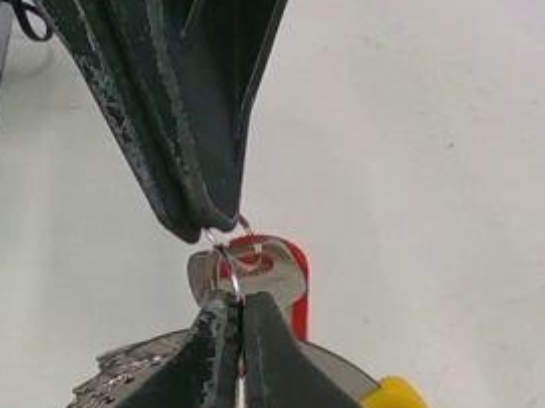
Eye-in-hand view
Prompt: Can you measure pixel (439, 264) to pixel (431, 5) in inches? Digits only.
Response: 11.9

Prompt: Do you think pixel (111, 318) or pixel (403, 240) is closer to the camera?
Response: pixel (111, 318)

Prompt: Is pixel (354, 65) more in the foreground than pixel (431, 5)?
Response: Yes

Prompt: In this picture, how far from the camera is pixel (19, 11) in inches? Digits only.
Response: 18.7

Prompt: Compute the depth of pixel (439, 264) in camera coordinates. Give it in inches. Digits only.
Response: 15.7

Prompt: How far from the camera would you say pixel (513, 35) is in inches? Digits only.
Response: 23.8

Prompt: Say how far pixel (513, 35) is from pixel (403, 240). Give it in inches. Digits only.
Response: 10.7

